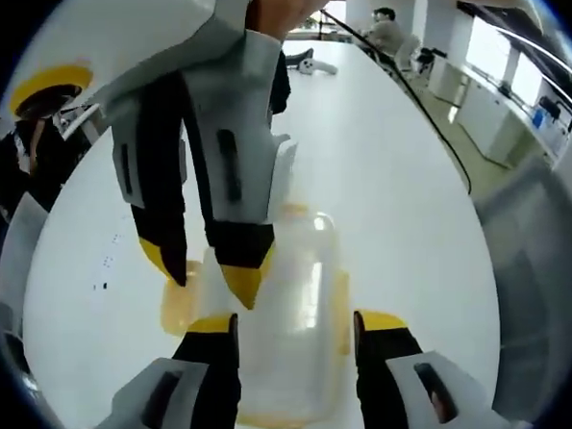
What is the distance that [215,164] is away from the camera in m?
0.068

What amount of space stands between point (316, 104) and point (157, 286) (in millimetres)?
484

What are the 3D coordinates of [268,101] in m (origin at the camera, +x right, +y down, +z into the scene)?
(-0.006, -0.035, 0.057)

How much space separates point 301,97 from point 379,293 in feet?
1.566

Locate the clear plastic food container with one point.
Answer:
(277, 305)

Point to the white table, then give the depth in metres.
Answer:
(387,180), 0.286 metres

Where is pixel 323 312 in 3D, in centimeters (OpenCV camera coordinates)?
(3.8, 10.1, 19.3)

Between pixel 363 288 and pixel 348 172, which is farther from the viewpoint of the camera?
pixel 348 172

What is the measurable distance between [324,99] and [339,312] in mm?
475

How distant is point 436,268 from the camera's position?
201mm

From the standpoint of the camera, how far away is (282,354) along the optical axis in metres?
0.171

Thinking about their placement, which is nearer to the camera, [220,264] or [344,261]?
[220,264]

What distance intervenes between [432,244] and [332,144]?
233 millimetres

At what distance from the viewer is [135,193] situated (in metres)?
0.082

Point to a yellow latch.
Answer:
[176, 300]

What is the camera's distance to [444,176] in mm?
286

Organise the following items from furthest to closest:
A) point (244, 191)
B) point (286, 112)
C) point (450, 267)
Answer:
point (286, 112) > point (450, 267) > point (244, 191)

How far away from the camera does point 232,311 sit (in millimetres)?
200

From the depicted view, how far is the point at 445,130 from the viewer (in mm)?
1860

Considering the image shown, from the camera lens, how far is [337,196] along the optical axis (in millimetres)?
275
